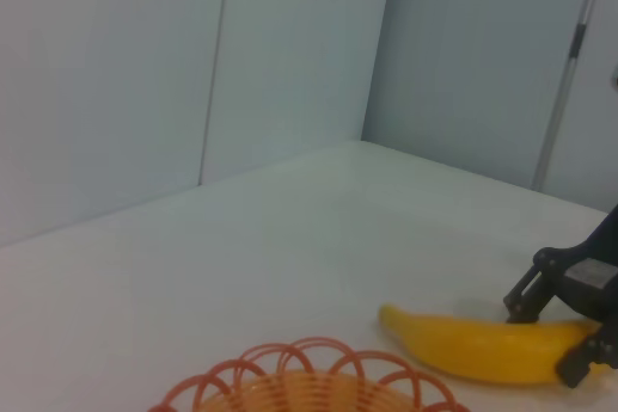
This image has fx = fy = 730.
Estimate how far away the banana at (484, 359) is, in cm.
46.2
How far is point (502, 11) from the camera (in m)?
0.923
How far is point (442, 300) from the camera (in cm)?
59.2
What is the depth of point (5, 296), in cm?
51.0
